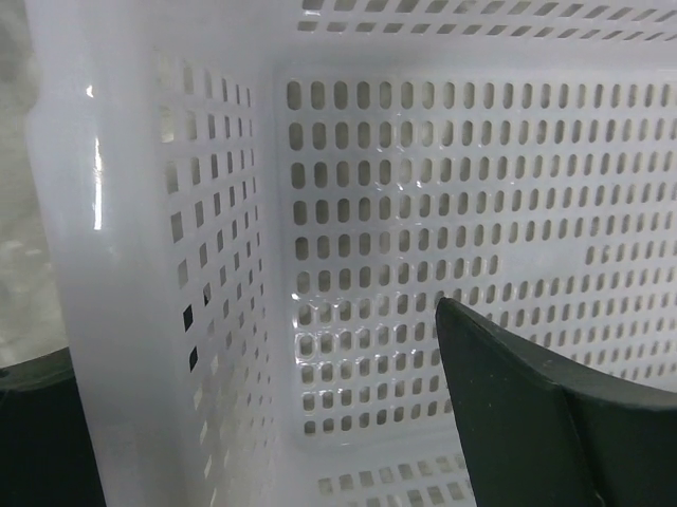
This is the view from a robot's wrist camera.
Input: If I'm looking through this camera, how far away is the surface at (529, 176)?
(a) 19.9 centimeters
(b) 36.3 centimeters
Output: a
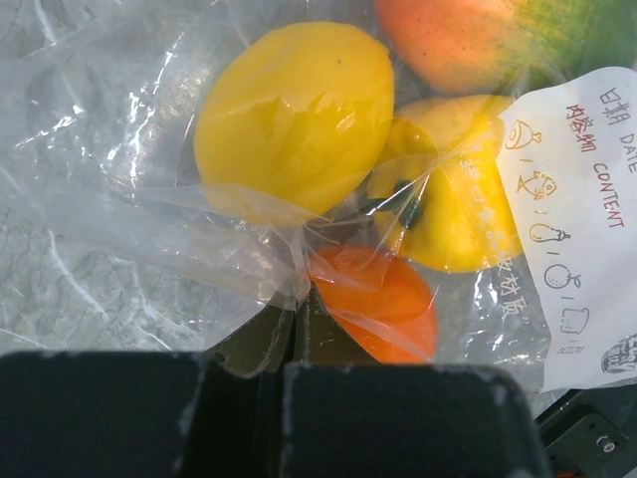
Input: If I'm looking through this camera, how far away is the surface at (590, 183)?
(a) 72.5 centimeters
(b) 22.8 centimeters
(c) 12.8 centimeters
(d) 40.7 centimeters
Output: c
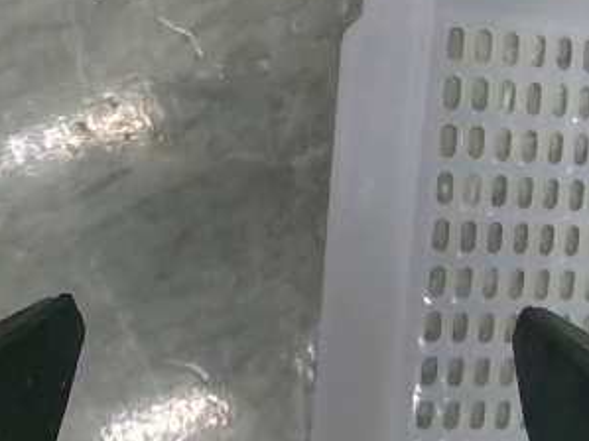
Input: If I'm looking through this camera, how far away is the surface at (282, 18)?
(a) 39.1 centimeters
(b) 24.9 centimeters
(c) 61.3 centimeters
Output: b
